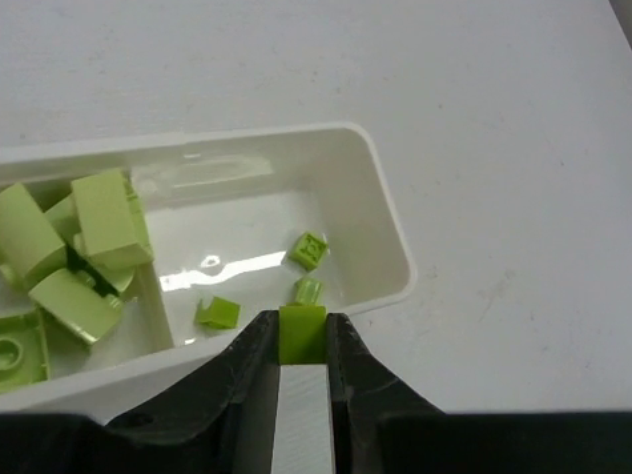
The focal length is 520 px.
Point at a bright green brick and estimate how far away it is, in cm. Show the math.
Pixel: (300, 322)
Endpoints: (302, 305), (302, 364)
Size in the image = 364 − 305 = 59 px
True size ≈ 1.5 cm
Depth = focal length × true size ÷ size in the image = 520 × 1.5 ÷ 59 = 13.2 cm
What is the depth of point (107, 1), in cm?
29.9
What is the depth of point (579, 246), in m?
0.410
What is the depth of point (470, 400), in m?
0.329
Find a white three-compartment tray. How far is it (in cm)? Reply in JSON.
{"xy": [229, 199], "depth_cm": 29.5}
